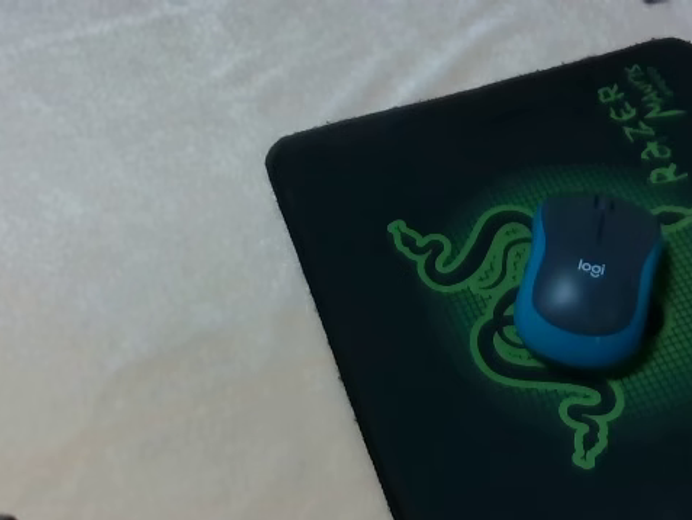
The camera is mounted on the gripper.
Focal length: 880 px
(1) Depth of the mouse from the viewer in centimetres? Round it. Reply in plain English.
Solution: Its depth is about 38 cm.
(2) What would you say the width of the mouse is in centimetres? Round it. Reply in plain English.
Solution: My estimate is 5 cm.
